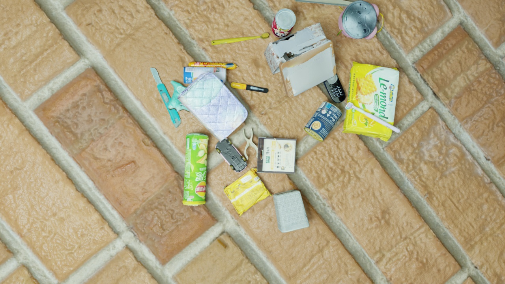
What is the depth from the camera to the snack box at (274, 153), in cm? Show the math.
Edges: (257, 155), (295, 155)
True span across the line of sight ~ 12.2 cm
Span in pixels = 295 - 257 = 38 px
Focal length ~ 360 px
Distance = focal length * true span / span in pixels = 360 * 12.2 / 38 = 115.6 cm
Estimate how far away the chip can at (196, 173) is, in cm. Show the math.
Edges: (197, 132), (193, 205)
True span across the line of sight ~ 22.7 cm
Span in pixels = sqrt((197 - 193)**2 + (205 - 132)**2) = 73 px
Distance = focal length * true span / span in pixels = 360 * 22.7 / 73 = 111.9 cm
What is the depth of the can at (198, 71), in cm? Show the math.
Edges: (183, 75), (226, 75)
True span across the line of sight ~ 13.5 cm
Span in pixels = 226 - 183 = 43 px
Distance = focal length * true span / span in pixels = 360 * 13.5 / 43 = 113.0 cm
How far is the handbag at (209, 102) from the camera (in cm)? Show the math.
Edges: (192, 82), (236, 128)
True span across the line of sight ~ 19.6 cm
Span in pixels = sqrt((236 - 192)**2 + (128 - 82)**2) = 64 px
Distance = focal length * true span / span in pixels = 360 * 19.6 / 64 = 110.3 cm
